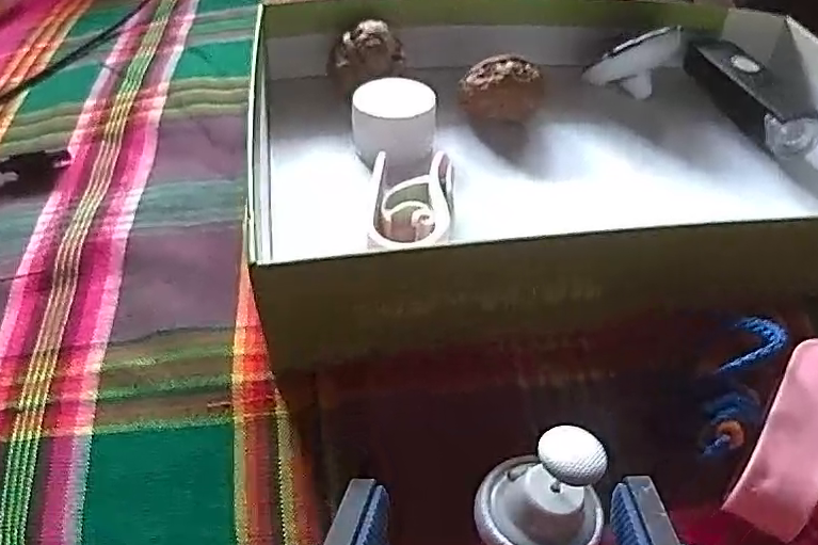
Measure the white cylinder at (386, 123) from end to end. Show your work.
Real size ≈ 2.6 cm
Opposite edges: (352, 123), (434, 123)
Apparent size = 434 - 352 = 82 px
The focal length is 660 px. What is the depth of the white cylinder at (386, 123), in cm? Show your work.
Distance = focal length · real size / apparent size = 660 · 2.6 / 82 = 20.9 cm
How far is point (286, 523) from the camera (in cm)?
12.7
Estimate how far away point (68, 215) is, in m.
0.18
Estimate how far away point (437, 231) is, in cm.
15.8
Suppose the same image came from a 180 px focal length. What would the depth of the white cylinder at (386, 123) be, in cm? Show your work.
Distance = focal length · real size / apparent size = 180 · 2.6 / 82 = 5.7 cm
